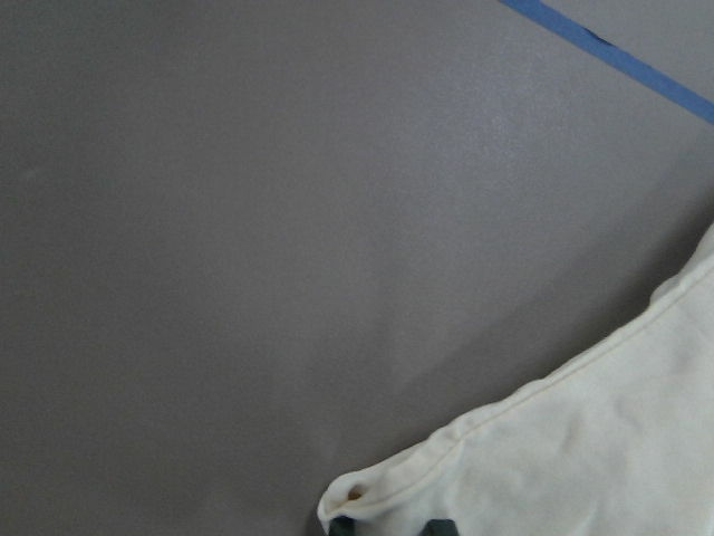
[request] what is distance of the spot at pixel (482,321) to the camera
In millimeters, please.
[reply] ~188 mm
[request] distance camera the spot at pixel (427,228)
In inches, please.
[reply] ~7.2 in
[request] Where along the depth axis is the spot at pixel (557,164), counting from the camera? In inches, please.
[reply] ~8.0 in
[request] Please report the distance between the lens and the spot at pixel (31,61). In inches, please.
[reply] ~6.2 in
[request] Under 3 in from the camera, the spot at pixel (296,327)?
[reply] No
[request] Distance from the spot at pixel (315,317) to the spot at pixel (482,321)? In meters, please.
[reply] ~0.062 m
